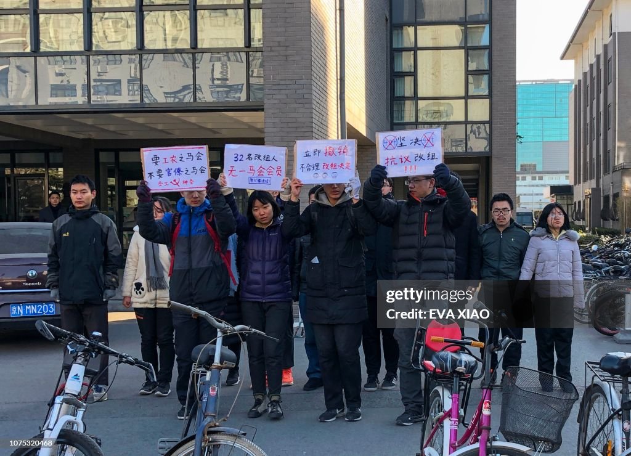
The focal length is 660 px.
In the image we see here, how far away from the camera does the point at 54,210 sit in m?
12.7

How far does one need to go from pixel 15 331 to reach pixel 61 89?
4693 millimetres

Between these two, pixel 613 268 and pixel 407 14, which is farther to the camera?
pixel 407 14

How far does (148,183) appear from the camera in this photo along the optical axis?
554 cm

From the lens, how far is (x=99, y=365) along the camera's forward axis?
12.8 feet

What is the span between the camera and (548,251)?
6.11 m

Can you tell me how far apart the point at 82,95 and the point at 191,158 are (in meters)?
7.54

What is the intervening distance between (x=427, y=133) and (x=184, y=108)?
7.58 m

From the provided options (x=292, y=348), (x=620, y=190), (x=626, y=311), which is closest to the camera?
(x=292, y=348)

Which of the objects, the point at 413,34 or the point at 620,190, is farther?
the point at 620,190

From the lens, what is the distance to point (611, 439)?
360 centimetres

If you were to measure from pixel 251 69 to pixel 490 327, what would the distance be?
7.29 meters

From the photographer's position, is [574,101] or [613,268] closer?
[613,268]

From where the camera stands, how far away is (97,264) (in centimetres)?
606

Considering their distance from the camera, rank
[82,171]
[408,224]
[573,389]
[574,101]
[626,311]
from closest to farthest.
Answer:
[573,389]
[408,224]
[626,311]
[82,171]
[574,101]

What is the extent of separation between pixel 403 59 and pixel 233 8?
9963 mm

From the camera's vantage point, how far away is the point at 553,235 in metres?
6.16

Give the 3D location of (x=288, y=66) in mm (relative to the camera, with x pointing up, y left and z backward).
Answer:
(2578, 437, -10461)

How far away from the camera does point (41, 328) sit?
3.55 m

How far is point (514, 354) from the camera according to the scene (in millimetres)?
6293

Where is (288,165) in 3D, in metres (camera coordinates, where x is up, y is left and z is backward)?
(0.98, 0.42, -10.27)

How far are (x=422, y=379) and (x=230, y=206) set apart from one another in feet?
9.29

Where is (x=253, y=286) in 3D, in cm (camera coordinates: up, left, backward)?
(-51, 54, -569)
